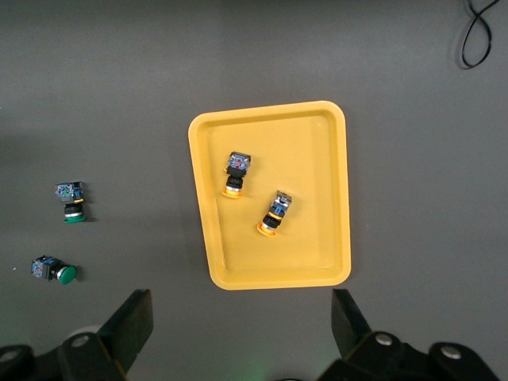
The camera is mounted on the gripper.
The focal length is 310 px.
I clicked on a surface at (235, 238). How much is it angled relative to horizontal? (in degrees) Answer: 1
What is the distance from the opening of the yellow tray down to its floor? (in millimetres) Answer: 27
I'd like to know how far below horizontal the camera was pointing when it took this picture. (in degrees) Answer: 75
